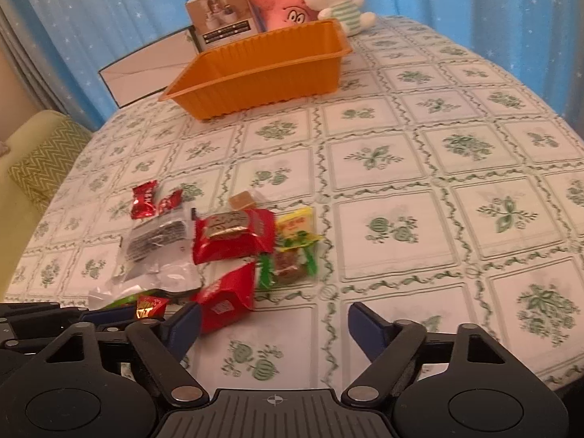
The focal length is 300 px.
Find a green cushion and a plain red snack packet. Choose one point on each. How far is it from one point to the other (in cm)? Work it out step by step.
Green cushion: at (39, 173), depth: about 97.3 cm
Plain red snack packet: at (247, 231), depth: about 21.8 cm
Offset in the image plane: about 101.2 cm
Depth offset = 97.3 - 21.8 = 75.5 cm
Straight-line distance = sqrt(offset in the image plane^2 + depth offset^2) = sqrt(101.2^2 + 75.5^2) = 126.3 cm
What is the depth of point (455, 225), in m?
0.196
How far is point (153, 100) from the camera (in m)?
0.612
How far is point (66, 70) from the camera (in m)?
1.050
